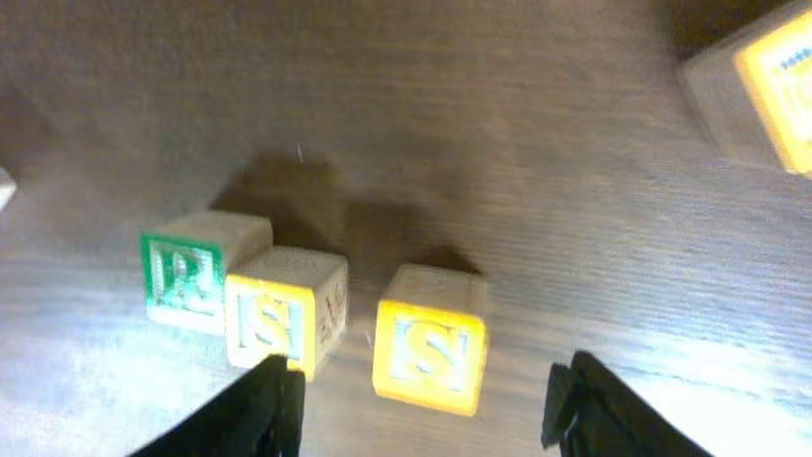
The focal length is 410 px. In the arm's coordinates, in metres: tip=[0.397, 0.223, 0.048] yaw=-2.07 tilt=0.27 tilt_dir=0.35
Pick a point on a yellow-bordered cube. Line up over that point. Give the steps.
Yellow-bordered cube: at (429, 330)
Going straight down, the gripper lands at: (420, 325)
Offset right in the picture ≈ 0.003 m
Offset up in the picture ≈ -0.001 m
Picture right, in the arm's axes = (cos(yaw), sin(yaw)) = (cos(-2.07), sin(-2.07)) = (-0.479, -0.878)
Picture up, in the arm's axes = (-sin(yaw), cos(yaw)) = (0.878, -0.479)
Move = offset right × picture right + offset up × picture up = 0.003 × (-0.479, -0.878) + (-0.001) × (0.878, -0.479) = (-0.002, -0.002) m
Target = tip + move = (0.397, 0.223) + (-0.002, -0.002) = (0.395, 0.221) m
Length of the move = √((-0.002)² + (-0.002)²) = 0.003 m
Lined up to begin with (within 0.02 m)? 0.003 < 0.02, so yes
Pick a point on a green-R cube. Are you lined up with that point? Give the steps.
Green-R cube: at (212, 240)
Going straight down, the gripper lands at: (420, 325)
Offset right in the picture ≈ -0.067 m
Offset up in the picture ≈ 0.020 m
Picture right, in the arm's axes = (cos(yaw), sin(yaw)) = (cos(-2.07), sin(-2.07)) = (-0.479, -0.878)
Picture up, in the arm's axes = (-sin(yaw), cos(yaw)) = (0.878, -0.479)
Move = offset right × picture right + offset up × picture up = -0.067 × (-0.479, -0.878) + 0.020 × (0.878, -0.479) = (0.050, 0.049) m
Target = tip + move = (0.397, 0.223) + (0.050, 0.049) = (0.447, 0.272) m
Length of the move = √(0.050² + 0.049²) = 0.070 m
Lined up (within 0.02 m)? 0.070 ≥ 0.02, so no
